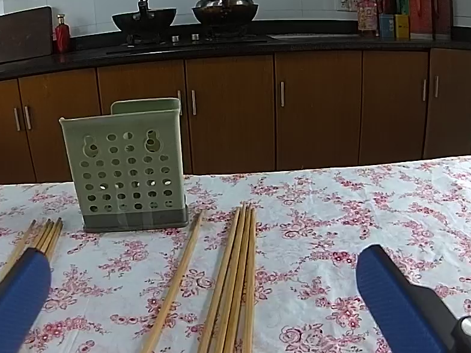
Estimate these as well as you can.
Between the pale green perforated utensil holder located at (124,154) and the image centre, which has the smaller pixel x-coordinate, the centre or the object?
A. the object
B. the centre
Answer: A
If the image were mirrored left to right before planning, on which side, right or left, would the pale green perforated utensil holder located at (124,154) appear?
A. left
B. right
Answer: B
